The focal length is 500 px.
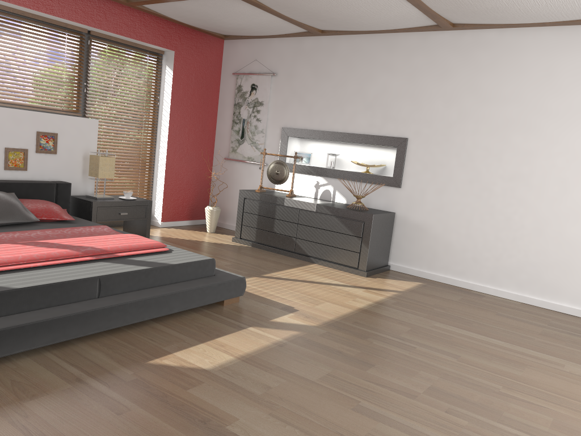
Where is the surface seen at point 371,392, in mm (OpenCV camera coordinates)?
(396, 852, 2466)

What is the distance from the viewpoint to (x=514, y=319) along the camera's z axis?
3984 mm

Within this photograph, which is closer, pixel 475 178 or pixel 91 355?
pixel 91 355

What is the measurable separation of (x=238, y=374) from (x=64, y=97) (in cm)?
395

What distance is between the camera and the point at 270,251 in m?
5.47

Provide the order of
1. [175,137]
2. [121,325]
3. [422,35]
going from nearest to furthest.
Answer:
[121,325]
[422,35]
[175,137]

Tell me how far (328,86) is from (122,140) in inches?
94.8

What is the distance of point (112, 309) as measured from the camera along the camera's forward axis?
2.72 metres

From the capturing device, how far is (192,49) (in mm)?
6112

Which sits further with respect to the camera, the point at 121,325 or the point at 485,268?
the point at 485,268

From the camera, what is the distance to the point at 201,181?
661 cm

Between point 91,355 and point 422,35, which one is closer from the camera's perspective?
point 91,355

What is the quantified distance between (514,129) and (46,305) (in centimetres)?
400

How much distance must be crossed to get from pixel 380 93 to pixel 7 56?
3.63m

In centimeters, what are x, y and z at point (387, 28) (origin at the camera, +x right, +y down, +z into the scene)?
(92, -181, 480)

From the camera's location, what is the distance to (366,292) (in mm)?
4269

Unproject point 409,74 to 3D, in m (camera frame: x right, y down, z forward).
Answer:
(1.20, -1.44, 5.07)

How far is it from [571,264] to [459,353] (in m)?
1.86

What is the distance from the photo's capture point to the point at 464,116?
15.7 ft

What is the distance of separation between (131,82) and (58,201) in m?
1.77

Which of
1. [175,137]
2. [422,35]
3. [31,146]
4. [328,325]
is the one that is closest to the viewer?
[328,325]

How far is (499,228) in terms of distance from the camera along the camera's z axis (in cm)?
464

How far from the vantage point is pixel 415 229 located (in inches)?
201
